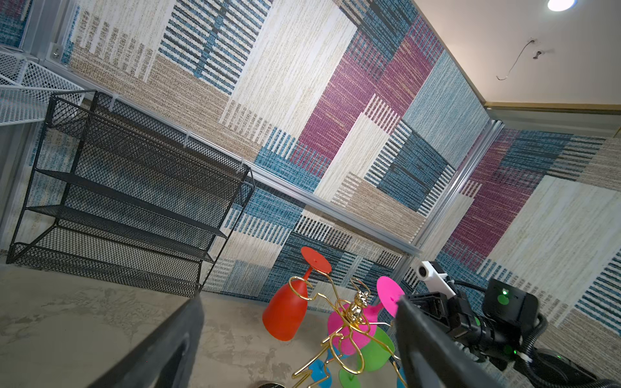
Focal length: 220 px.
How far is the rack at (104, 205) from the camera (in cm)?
49.4
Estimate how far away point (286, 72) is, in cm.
53.8
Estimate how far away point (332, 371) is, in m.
0.637
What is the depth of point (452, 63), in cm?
68.1
